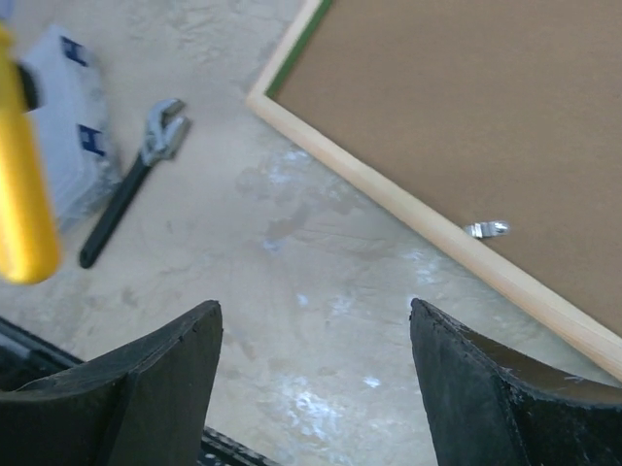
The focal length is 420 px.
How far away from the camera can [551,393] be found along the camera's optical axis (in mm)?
65

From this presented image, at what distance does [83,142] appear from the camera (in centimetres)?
38.1

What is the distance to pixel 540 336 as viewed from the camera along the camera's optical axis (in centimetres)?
20.7

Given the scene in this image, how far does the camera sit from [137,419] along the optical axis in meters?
0.079

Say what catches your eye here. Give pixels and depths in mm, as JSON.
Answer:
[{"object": "silvery plastic package", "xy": [74, 126], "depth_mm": 388}]

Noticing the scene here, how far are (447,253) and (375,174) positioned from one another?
65mm

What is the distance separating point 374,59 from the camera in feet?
0.900

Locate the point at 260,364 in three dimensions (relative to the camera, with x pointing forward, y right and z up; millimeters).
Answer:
(293, -35, -92)

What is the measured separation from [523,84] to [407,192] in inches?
3.26

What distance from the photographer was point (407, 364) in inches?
9.44

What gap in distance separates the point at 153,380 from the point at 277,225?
0.220m

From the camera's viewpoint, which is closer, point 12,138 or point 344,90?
point 12,138

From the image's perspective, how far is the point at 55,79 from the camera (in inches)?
16.65

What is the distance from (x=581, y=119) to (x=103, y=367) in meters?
0.228

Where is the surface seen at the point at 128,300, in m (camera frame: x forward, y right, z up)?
(0.379, -0.163, -0.061)

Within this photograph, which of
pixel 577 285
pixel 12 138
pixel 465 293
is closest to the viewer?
pixel 12 138

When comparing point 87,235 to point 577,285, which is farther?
point 87,235

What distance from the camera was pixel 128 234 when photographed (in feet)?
1.290
